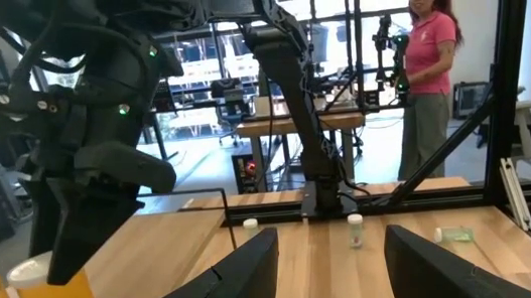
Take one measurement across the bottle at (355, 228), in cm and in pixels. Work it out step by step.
True span ≈ 6.6 cm
Opposite edges: (355, 214), (355, 248)
Span in pixels = 248 - 214 = 34 px
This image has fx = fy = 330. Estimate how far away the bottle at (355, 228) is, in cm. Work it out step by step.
Distance = focal length × true span / span in pixels = 330 × 6.6 / 34 = 64.1 cm
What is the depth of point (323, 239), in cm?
66.4
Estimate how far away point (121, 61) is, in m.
0.26
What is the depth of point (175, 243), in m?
0.41
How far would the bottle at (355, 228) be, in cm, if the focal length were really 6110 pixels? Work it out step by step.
Distance = focal length × true span / span in pixels = 6110 × 6.6 / 34 = 1186.1 cm
